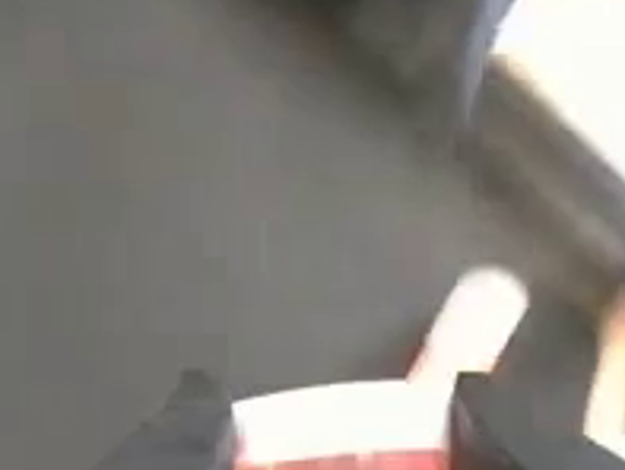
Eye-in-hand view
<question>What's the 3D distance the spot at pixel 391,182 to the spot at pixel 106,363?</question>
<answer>About 16 cm apart.</answer>
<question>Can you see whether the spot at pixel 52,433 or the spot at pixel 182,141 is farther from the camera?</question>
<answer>I think the spot at pixel 182,141.</answer>
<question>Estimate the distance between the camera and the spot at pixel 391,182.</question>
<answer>The spot at pixel 391,182 sits about 41 cm away.</answer>
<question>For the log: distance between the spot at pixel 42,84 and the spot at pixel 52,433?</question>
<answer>That's roughly 12 cm.</answer>
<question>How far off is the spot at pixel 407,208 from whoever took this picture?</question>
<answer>Estimated at 41 cm.</answer>
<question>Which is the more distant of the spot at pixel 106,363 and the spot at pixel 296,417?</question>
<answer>The spot at pixel 106,363 sits farther back.</answer>
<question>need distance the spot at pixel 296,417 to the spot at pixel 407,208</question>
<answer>That's roughly 31 cm.</answer>
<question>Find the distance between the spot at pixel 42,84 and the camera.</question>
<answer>Approximately 32 cm.</answer>
